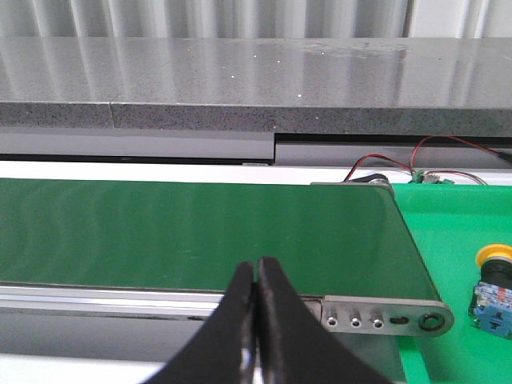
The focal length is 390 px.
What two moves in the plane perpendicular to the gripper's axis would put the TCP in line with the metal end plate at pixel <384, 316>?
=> 3.1 inches to the right and 3.8 inches down.
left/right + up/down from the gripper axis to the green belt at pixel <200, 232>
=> 1.9 inches to the left and 3.1 inches down.
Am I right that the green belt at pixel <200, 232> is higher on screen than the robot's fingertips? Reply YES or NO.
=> YES.
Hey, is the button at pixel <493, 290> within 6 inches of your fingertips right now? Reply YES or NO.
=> NO.
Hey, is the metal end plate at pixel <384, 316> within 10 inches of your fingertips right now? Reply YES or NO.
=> YES.
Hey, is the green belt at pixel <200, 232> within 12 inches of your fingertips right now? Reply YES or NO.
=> YES.
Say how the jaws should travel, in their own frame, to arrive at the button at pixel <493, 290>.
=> 7.2 inches to the right, 4.6 inches down and 6.5 inches forward.
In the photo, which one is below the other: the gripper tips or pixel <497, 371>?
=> Pixel <497, 371>.
